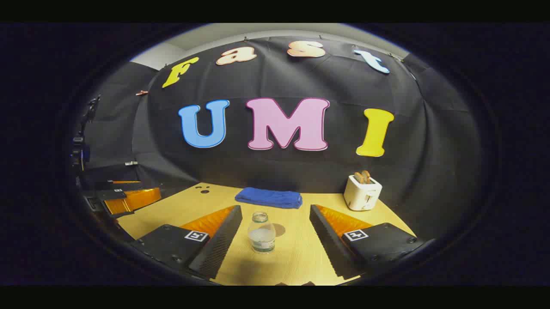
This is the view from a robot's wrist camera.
1. How far away does the coaster at pixel (279,230) sit from the point where this was shot? Reply in plain English.
The image puts the coaster at pixel (279,230) at a depth of 40.3 centimeters.
2. What is the depth value of the surface at (214,64)? Reply in plain English.
Measured from the camera, the surface at (214,64) is 51.7 centimeters away.
3. What is the distance between the camera and the surface at (242,196)? Reply in plain English.
In camera coordinates, the surface at (242,196) has a depth of 60.4 centimeters.
4. What's the spatial distance between the surface at (326,163) and the coaster at pixel (279,230)? Reply in plain English.
The 3D distance between the surface at (326,163) and the coaster at pixel (279,230) comes to 38.5 centimeters.
5. Check: the surface at (363,135) nearer than 80 centimeters to camera? Return a boolean.
true
6. Between the surface at (168,219) and the surface at (242,196), how far is it? Reply in plain English.
The distance of the surface at (242,196) from the surface at (168,219) is about 37.3 centimeters.
7. the surface at (168,219) further from lens than the surface at (326,163)
Return a boolean.
false
8. distance from the surface at (256,91) to the surface at (214,64)? Reply in plain English.
The actual distance between the surface at (256,91) and the surface at (214,64) is close to 34.3 centimeters.
